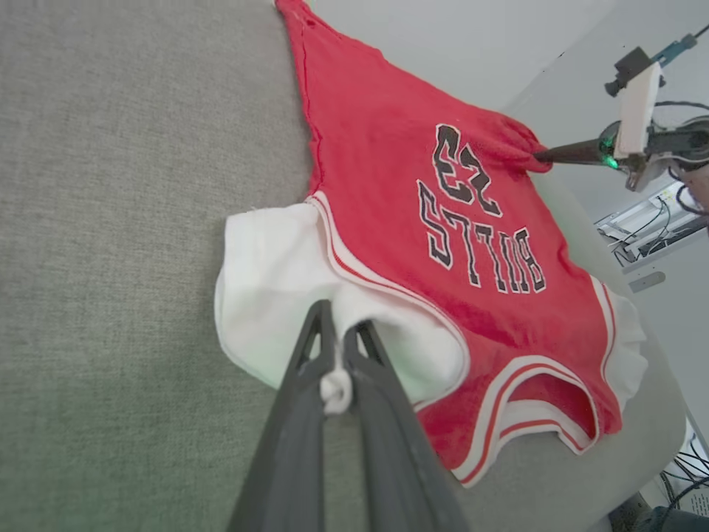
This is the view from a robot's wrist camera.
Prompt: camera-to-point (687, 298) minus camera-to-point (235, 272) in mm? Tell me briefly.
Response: by 1184 millimetres

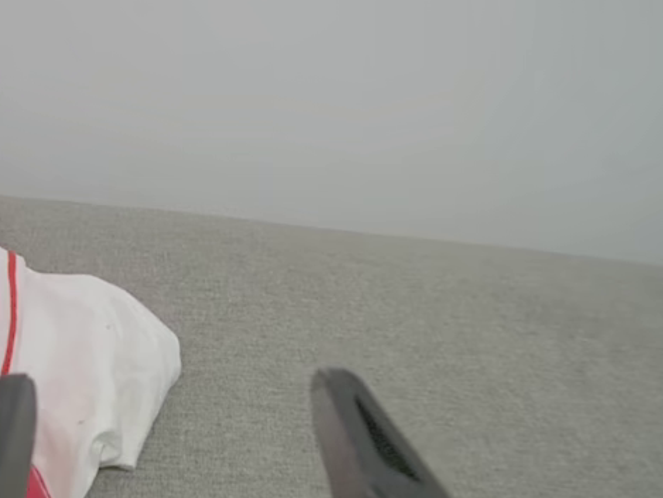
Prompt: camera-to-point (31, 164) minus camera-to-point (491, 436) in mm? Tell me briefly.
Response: by 220 millimetres

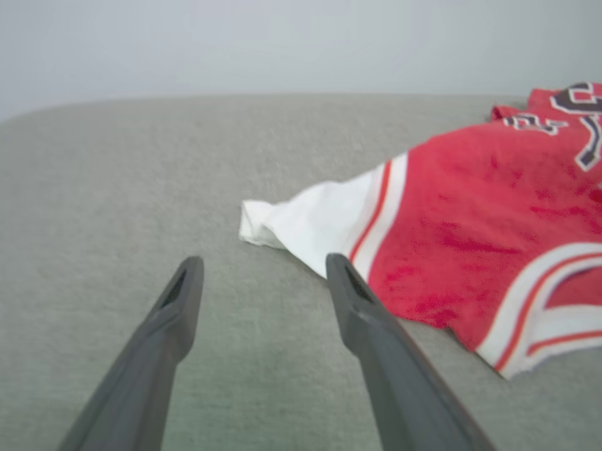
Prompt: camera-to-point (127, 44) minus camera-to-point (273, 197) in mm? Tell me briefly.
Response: by 144 millimetres

